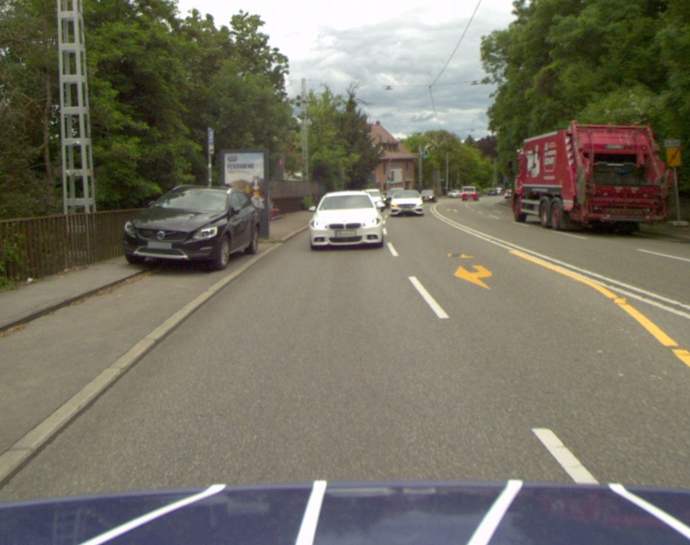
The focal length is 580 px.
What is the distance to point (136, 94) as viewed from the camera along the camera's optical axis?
61.2ft

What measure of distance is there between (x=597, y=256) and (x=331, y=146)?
44.6 metres

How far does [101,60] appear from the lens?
14.9m

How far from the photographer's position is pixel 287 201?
32.6 m

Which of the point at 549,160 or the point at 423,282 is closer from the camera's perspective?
the point at 423,282

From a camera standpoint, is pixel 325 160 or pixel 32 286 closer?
pixel 32 286

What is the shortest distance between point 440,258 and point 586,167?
24.5ft

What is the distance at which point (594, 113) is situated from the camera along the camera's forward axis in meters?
24.2

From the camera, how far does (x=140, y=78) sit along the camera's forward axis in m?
17.6

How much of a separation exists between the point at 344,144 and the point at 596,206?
106 ft

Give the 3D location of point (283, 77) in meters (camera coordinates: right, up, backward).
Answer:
(-3.21, 10.04, -28.58)

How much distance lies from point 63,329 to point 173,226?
11.8ft

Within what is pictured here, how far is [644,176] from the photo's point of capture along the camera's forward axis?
17.5 m

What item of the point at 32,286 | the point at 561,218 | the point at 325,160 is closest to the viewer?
the point at 32,286

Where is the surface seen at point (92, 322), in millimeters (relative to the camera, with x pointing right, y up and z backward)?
(-3126, -593, -7116)

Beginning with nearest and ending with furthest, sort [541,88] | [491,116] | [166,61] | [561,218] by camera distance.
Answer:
1. [166,61]
2. [561,218]
3. [541,88]
4. [491,116]

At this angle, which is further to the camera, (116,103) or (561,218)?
(561,218)

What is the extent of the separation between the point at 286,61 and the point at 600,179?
18015mm

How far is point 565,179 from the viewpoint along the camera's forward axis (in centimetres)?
1896

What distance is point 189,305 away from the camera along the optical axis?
811 centimetres

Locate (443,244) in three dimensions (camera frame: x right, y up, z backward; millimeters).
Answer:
(2664, 819, -15892)

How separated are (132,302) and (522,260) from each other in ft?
25.9

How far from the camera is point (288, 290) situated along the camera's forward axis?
31.3 feet
